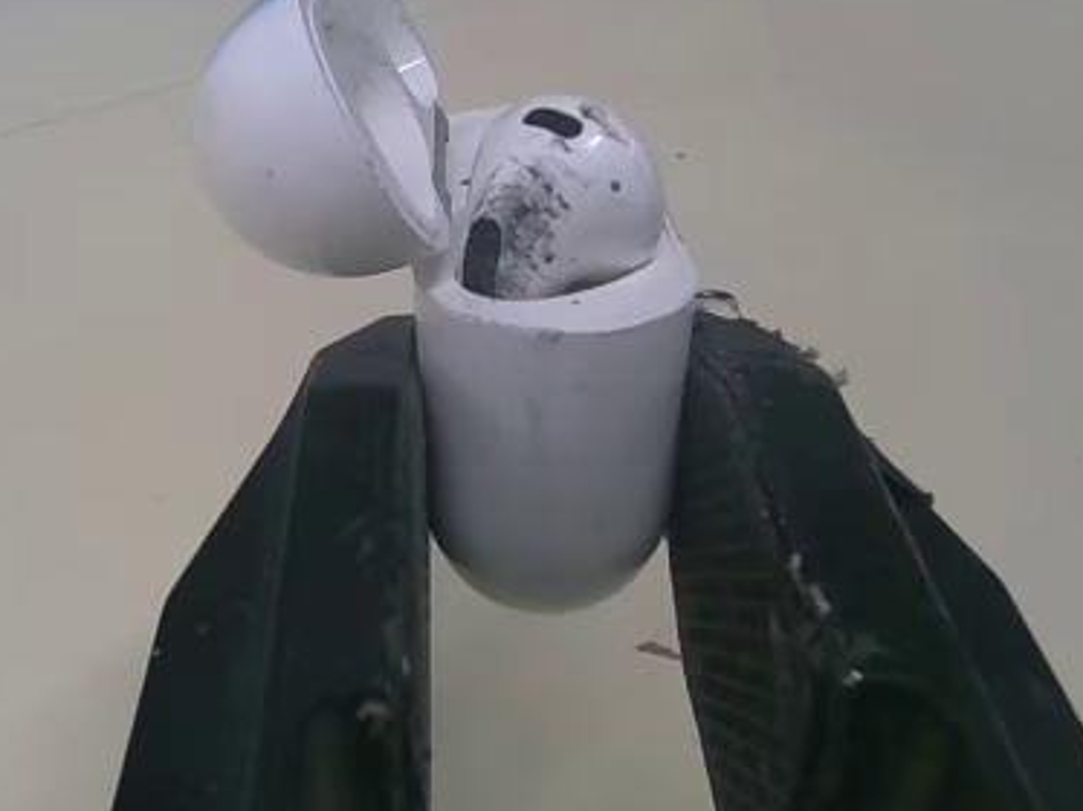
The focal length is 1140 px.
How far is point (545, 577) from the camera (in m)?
0.08
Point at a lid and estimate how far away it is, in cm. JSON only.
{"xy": [322, 134], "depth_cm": 7.2}
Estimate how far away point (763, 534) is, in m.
0.07
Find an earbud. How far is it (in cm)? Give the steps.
Location: (569, 212)
Edges: (561, 97), (561, 293)
Span in pixels = 293 - 97 = 196 px
True span ~ 1.4 cm
Distance = focal length * true span / span in pixels = 1140 * 1.4 / 196 = 8.1 cm
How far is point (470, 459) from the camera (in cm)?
7.9
